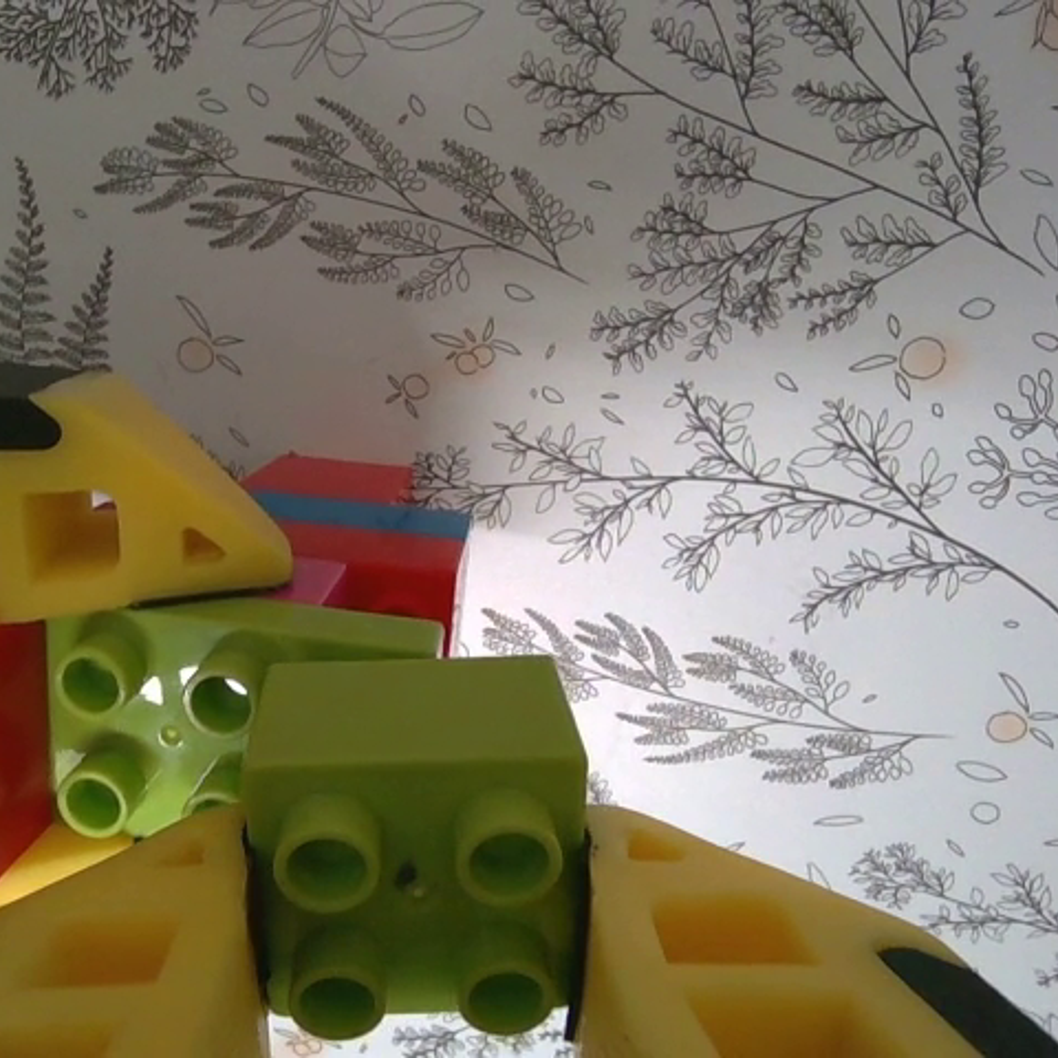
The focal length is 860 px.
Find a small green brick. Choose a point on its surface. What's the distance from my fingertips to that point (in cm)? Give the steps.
Where the fingertips would meet: pixel (416, 856), depth ≈ 9.3 cm
Small green brick: pixel (415, 787), depth ≈ 7.9 cm
Forward = object depth - fingertip depth = 7.9 - 9.3 = -1.4 cm
Right of the fingertips ≈ 0.0 cm
Down from the fingertips ≈ -1.2 cm
Straight-line distance = sqrt(forward^2 + right^2 + down^2) = sqrt((-1.4)^2 + 0.0^2 + (-1.2)^2) = 1.8 cm
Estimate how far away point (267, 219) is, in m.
0.191
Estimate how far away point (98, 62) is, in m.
0.188
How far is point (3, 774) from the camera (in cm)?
9.8
